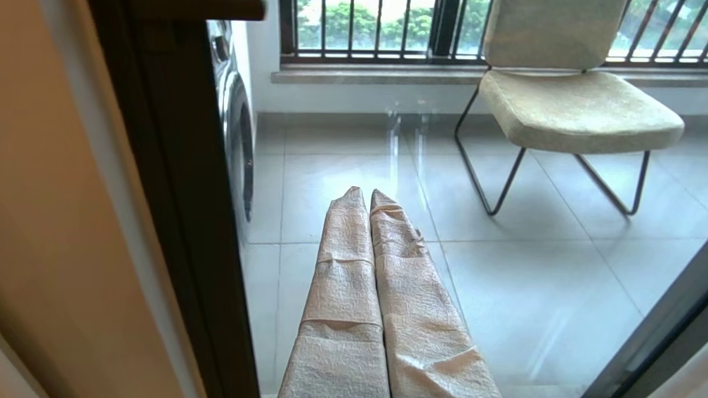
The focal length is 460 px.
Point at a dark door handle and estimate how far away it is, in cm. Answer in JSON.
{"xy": [201, 8], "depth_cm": 39.8}
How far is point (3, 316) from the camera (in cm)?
63.2
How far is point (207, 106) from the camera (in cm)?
52.5
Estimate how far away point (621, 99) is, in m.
1.61
